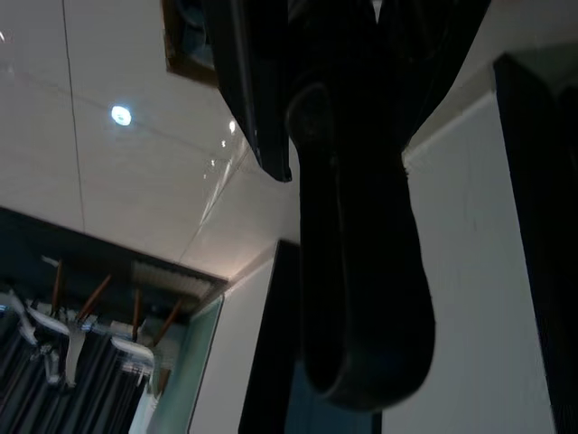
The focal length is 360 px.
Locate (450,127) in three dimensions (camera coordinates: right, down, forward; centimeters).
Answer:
(38.2, -22.5, 86.2)

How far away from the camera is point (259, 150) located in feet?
0.268

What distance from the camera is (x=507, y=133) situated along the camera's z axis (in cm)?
72.1

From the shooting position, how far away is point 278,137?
0.078m

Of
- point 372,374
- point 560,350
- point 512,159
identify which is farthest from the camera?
point 512,159

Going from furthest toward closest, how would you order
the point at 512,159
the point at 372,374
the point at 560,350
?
1. the point at 512,159
2. the point at 560,350
3. the point at 372,374

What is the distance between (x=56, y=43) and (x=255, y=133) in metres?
1.138

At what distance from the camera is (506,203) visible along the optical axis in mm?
662

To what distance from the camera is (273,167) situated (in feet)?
0.293

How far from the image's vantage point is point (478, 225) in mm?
698

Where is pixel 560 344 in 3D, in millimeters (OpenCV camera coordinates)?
(373, 170, 497)

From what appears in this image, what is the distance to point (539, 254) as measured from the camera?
22.39 inches

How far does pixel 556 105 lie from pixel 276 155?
0.993 meters

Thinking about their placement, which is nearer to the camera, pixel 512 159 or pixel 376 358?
pixel 376 358

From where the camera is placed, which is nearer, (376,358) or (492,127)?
(376,358)

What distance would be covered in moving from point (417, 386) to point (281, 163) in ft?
0.183

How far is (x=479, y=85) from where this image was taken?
0.818m

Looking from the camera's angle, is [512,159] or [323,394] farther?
[512,159]

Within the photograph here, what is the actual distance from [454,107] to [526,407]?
651 millimetres

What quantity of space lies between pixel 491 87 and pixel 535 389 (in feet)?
1.998

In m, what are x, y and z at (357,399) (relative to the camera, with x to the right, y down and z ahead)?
(0.010, 0.026, 0.053)

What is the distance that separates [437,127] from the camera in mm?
898

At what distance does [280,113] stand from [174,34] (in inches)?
29.20
